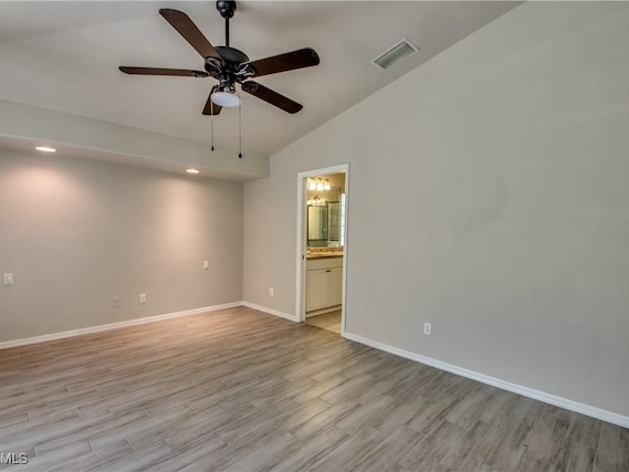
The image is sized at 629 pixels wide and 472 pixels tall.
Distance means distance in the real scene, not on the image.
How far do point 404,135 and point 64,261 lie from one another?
414cm

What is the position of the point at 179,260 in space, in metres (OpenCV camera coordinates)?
(-2.00, 0.36, 4.68)

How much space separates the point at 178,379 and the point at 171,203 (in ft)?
8.66

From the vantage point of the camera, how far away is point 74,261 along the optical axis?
12.4 feet

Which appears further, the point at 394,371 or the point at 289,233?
the point at 289,233

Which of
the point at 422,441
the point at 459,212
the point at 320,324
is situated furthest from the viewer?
the point at 320,324

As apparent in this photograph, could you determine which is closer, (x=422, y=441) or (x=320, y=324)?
(x=422, y=441)

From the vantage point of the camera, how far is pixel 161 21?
7.25 ft

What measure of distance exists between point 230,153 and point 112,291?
2.40 m

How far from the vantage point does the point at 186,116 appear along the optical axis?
11.5ft

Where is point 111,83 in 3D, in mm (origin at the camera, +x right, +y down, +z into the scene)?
(-1813, -1359, 2794)

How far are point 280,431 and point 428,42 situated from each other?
3.36 meters

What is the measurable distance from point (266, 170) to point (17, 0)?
3261 mm

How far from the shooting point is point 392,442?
6.72 ft

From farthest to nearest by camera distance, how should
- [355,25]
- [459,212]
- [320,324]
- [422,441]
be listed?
1. [320,324]
2. [459,212]
3. [355,25]
4. [422,441]

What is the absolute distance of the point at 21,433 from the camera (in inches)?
78.8

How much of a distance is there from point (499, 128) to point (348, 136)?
5.34ft

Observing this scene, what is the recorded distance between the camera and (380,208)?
361cm

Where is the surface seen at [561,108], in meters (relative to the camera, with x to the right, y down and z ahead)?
(1.89, -0.98, 2.52)

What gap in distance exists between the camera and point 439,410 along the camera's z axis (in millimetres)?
2446

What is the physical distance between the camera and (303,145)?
4.45m

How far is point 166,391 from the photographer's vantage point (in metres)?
2.59

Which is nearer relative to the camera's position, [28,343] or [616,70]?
[616,70]
